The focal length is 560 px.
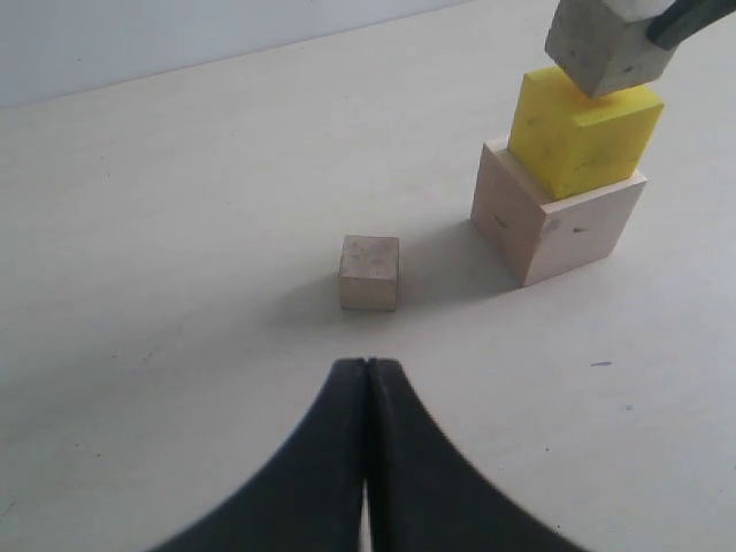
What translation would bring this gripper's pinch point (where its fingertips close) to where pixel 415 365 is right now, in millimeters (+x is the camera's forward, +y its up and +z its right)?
(264, -46, 32)

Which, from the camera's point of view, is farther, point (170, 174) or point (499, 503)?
point (170, 174)

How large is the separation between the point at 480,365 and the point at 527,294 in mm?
71

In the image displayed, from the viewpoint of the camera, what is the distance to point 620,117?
33.0 cm

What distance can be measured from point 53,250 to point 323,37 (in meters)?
0.38

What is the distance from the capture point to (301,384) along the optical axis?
0.38 m

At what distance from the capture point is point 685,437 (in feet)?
1.14

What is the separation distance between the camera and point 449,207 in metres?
0.48

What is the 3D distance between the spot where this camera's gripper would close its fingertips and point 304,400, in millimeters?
261

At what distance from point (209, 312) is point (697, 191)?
41.0 centimetres

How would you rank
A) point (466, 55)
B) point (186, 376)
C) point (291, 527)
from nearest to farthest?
point (291, 527)
point (186, 376)
point (466, 55)

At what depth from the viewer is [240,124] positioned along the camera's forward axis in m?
0.56

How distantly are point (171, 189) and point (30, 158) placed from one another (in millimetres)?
149

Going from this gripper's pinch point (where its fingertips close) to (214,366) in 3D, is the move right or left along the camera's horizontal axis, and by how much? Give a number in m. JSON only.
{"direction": "left", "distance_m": 0.105}

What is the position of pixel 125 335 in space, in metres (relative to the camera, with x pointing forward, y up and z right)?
(0.406, -0.060, -0.171)

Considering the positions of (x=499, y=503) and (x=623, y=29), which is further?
(x=623, y=29)

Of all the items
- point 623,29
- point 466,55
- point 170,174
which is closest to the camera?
point 623,29

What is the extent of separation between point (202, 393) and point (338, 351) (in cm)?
9.3

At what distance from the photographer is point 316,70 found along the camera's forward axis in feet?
2.02

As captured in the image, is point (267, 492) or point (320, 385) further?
point (320, 385)

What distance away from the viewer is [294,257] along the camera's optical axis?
44.7cm

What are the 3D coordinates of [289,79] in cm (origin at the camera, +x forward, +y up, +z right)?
(60.7, 18.2, -8.2)

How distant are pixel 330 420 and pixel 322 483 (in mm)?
17

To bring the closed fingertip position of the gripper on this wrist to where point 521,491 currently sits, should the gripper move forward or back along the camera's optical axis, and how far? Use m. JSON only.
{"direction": "forward", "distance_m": 0.210}

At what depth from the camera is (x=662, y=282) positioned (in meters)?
0.42

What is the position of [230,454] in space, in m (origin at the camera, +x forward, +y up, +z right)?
(0.348, -0.125, -0.083)

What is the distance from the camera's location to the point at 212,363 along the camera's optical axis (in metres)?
0.39
